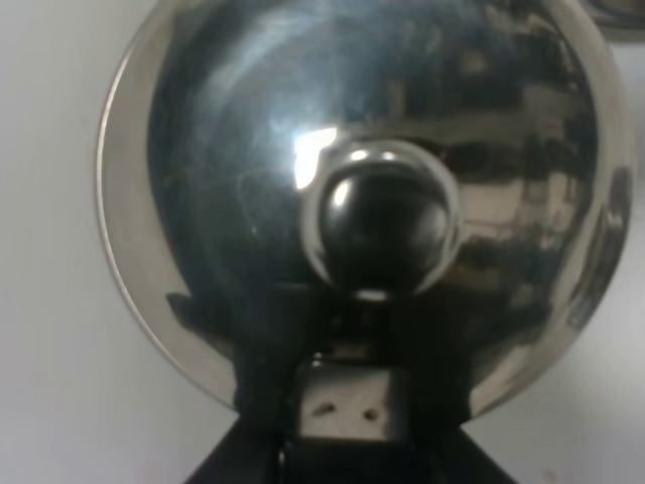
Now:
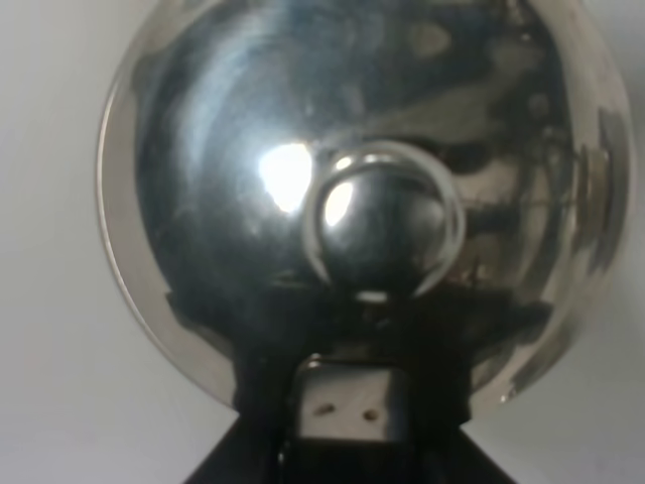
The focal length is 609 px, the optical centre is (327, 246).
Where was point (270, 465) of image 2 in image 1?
on the gripper
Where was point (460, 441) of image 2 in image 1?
on the gripper
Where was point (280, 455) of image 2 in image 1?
on the gripper
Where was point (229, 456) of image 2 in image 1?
on the gripper
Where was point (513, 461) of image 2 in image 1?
hidden
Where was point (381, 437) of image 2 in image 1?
moved
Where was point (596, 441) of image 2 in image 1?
[491, 434]
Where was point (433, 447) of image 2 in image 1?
on the gripper
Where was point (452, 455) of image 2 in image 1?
on the gripper
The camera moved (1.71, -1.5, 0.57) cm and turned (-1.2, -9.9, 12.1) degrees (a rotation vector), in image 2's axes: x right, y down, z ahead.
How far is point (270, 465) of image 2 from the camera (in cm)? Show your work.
In image 1: it moves with the camera, so can't triangulate
Depth ~ 8.7 cm
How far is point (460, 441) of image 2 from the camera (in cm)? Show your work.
In image 1: it moves with the camera, so can't triangulate
Depth ~ 9.3 cm
